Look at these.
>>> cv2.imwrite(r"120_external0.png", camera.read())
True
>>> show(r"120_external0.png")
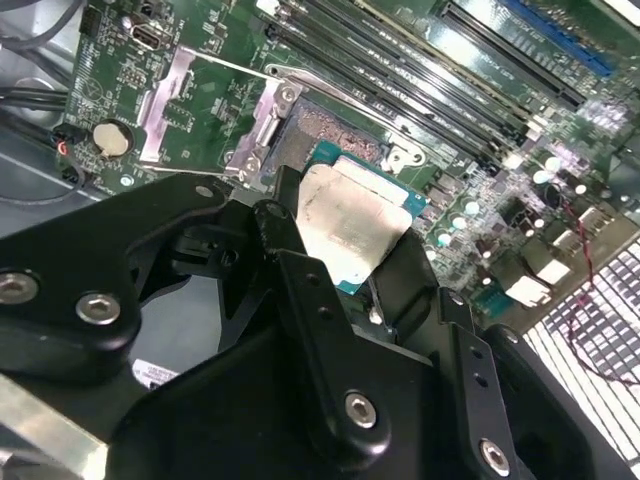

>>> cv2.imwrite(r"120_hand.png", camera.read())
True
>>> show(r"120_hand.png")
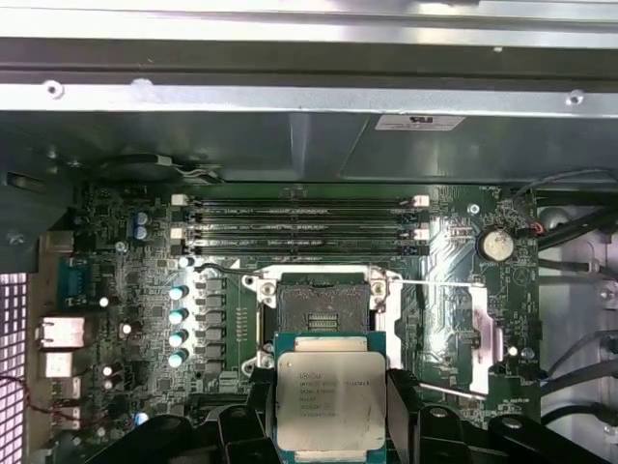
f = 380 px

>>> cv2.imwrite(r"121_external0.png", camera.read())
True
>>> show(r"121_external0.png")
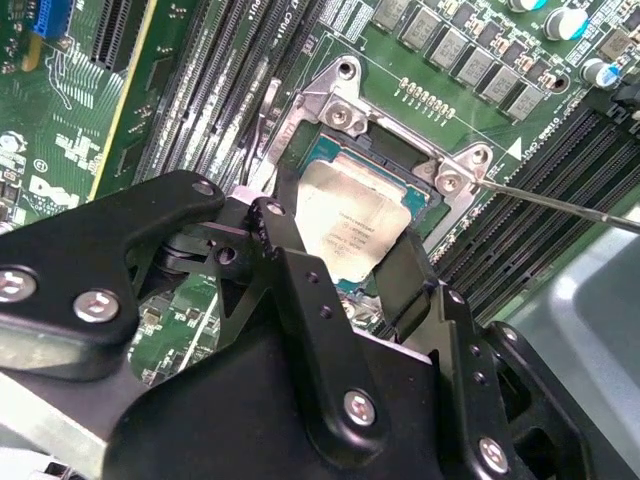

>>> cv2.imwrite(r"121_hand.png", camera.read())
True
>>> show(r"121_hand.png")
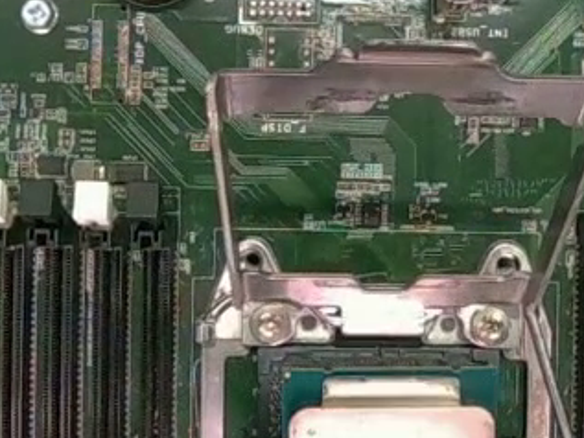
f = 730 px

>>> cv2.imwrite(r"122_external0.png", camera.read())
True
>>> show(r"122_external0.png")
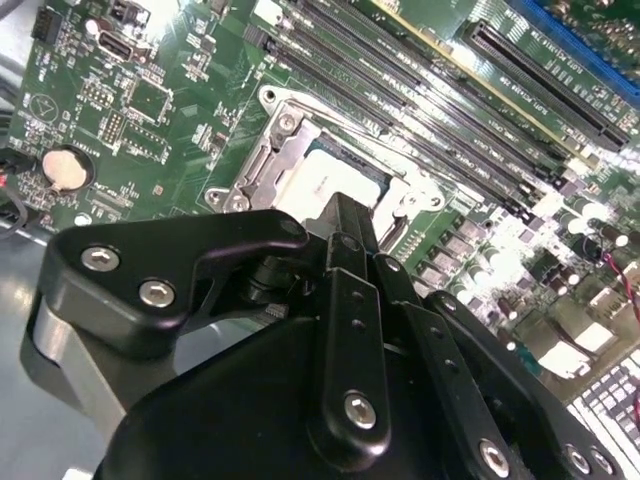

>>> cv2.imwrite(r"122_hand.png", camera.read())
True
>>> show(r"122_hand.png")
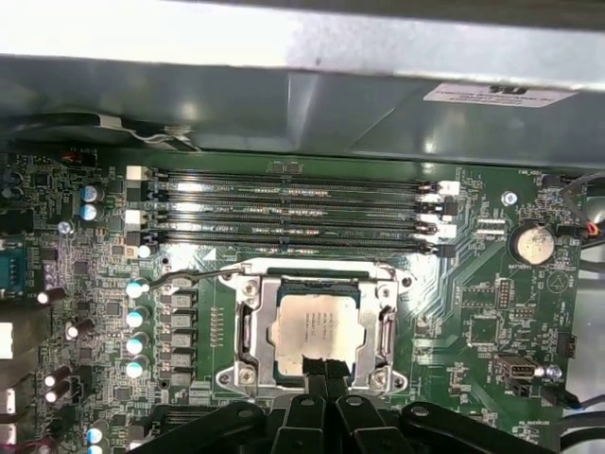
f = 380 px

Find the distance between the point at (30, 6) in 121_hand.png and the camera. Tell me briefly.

Depth: 161 mm.

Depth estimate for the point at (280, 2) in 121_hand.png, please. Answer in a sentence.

That's 160 mm.

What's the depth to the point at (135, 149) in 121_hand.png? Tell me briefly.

Maybe 162 mm.

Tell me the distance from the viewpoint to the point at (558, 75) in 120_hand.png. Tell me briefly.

Roughly 102 mm from the viewpoint.

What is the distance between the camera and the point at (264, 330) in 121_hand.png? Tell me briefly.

156 mm, roughly.

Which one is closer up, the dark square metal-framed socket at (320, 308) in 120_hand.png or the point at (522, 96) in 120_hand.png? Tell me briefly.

Closer: the point at (522, 96) in 120_hand.png

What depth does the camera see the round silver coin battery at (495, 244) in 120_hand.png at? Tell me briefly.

Roughly 246 mm.

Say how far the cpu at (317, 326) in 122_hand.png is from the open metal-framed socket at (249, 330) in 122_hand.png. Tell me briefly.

About 35 mm.

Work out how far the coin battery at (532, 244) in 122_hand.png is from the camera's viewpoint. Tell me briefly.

Somewhere near 196 mm.

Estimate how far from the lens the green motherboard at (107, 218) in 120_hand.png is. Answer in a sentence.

It's 247 mm away.

